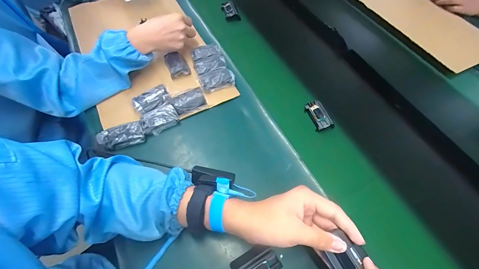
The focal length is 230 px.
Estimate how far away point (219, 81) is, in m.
0.52
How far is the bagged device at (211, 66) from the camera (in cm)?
55.1
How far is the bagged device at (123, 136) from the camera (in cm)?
44.7
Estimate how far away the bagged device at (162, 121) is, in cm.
47.0
